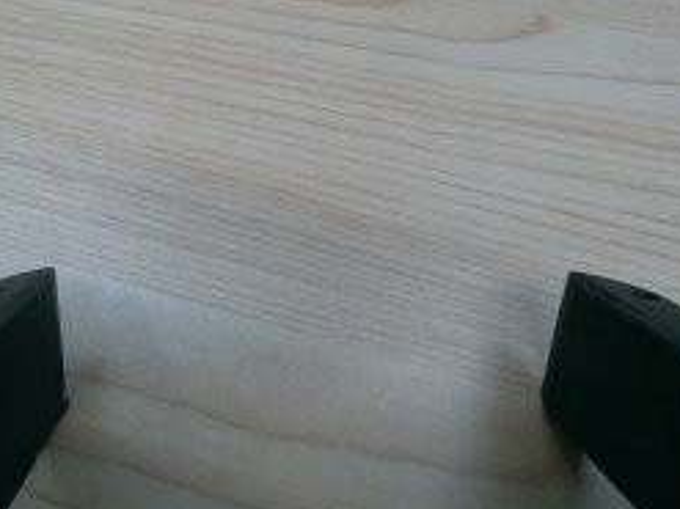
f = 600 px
Query: Does the spot at pixel 139,34 or the spot at pixel 441,485 sit farther from the camera? Reply in plain English.
Result: Looks like the spot at pixel 139,34.
Query: Does the spot at pixel 392,394 or the spot at pixel 367,163 sit farther from the camera? Reply in plain English.
Result: Looks like the spot at pixel 367,163.
Query: The spot at pixel 524,339 is how far from the camera? Reply in plain English.
Result: 110 mm.
Query: From the spot at pixel 524,339, how far is the spot at pixel 139,34? Reply in plain English.
Result: Somewhere around 107 mm.
Query: The spot at pixel 367,163 from the spot at pixel 461,488, distance? Reply in plain English.
Result: They're about 64 mm apart.
Query: What's the distance to the spot at pixel 461,488 from the camera position? Reply in plain English.
Result: That's 96 mm.
Query: Tell me how far into the scene the spot at pixel 397,345 sits, measured from the camera. Reply in plain English.
Result: Around 107 mm.
